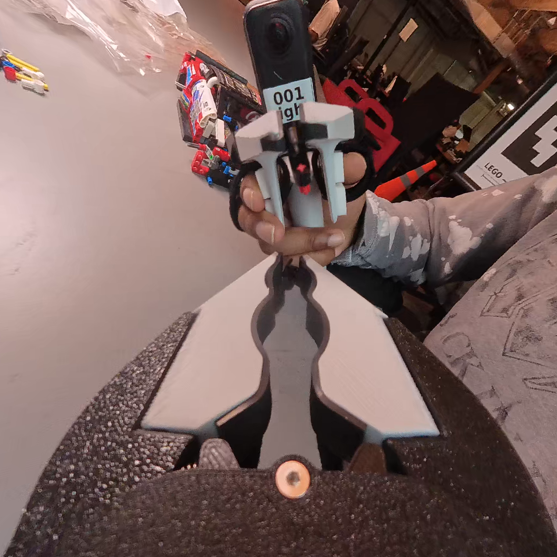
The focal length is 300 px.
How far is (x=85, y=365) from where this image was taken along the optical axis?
16.8cm

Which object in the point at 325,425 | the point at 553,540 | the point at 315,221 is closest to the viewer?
the point at 553,540

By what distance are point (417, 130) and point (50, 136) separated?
1.26 meters

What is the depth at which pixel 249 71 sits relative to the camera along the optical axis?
714mm

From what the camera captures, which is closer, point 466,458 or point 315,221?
point 466,458

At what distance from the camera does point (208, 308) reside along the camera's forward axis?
9.9 centimetres

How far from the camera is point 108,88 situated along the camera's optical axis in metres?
0.37

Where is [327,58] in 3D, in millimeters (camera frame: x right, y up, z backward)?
(538, 2348, -3245)

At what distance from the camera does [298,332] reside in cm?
27.6

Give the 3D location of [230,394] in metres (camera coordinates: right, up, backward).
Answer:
(-0.011, -0.028, -0.070)

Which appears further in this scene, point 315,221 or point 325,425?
point 315,221

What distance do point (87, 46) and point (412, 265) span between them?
0.50 metres

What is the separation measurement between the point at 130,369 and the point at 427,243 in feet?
1.21

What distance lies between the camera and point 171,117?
409mm

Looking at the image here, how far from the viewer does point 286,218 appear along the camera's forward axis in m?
0.23

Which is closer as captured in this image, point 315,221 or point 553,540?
point 553,540

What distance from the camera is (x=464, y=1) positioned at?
184.83 inches

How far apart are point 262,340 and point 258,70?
21.5cm

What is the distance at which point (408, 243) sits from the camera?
13.94 inches

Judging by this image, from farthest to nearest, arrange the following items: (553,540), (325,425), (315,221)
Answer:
(315,221), (325,425), (553,540)

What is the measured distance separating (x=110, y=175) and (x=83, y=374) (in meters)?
0.19

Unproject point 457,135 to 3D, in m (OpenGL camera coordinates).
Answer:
(2.867, 2.277, -4.676)

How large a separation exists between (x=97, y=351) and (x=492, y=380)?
11.30 inches
